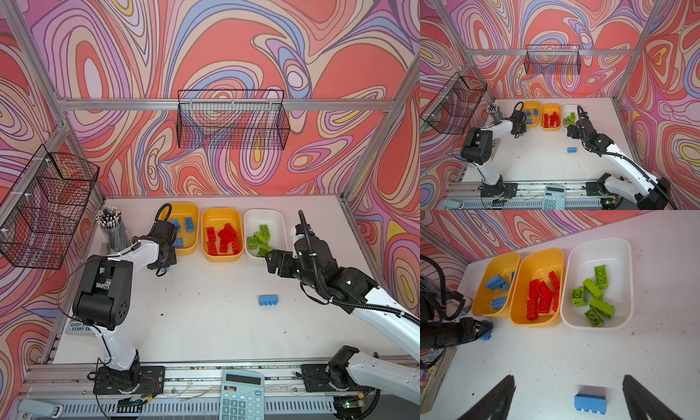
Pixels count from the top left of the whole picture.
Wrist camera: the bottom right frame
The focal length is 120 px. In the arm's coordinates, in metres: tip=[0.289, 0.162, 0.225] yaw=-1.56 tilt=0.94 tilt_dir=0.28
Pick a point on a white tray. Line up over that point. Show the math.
White tray: at (615, 253)
Spot straight below the gripper: (596, 374)
Gap right in the image ~ 0.090 m
Gap up in the image ~ 0.305 m
Image right, in the arm's axes = (cos(yaw), sin(yaw)) = (cos(-1.56), sin(-1.56)) = (0.011, -1.000)
Image up, in the arm's axes = (-sin(yaw), cos(yaw)) = (1.000, 0.011)
Move = gap right * image right + gap up * image up = 0.090 * (0.011, -1.000) + 0.305 * (1.000, 0.011) = (0.306, -0.087) m
Goal = tip + move = (0.289, 0.162) + (0.306, -0.087) = (0.595, 0.075) m
Length of the move = sqrt(0.306**2 + (-0.087)**2) = 0.318 m
Lined up before moving (within 0.02 m)? 0.318 >= 0.02, so no
